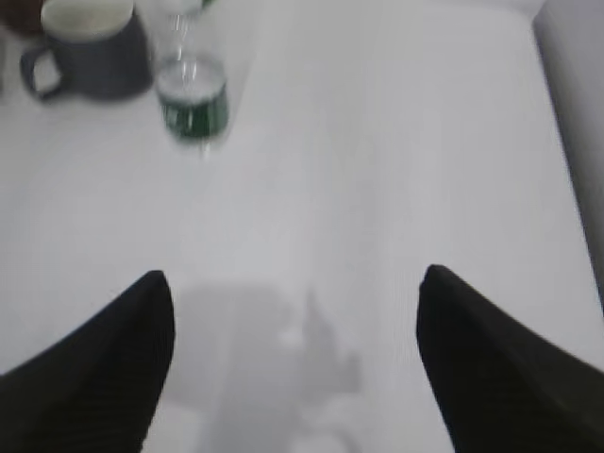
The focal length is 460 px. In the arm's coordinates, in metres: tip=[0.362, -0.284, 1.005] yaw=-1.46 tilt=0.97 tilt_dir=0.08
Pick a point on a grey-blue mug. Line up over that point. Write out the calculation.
Grey-blue mug: at (88, 48)
Spot straight below the gripper: (280, 418)
Offset right in the image ≈ -0.158 m
Offset up in the image ≈ 0.266 m
Image right, in the arm's axes = (cos(yaw), sin(yaw)) = (cos(-1.46), sin(-1.46)) = (0.111, -0.994)
Image up, in the arm's axes = (-sin(yaw), cos(yaw)) = (0.994, 0.111)
Move = offset right × image right + offset up × image up = -0.158 × (0.111, -0.994) + 0.266 × (0.994, 0.111) = (0.247, 0.187) m
New position = tip + move = (0.362, -0.284) + (0.247, 0.187) = (0.609, -0.097) m
Distance to move = √(0.247² + 0.187²) = 0.310 m
Lined up before the move (within 0.02 m)? 0.310 ≥ 0.02, so no
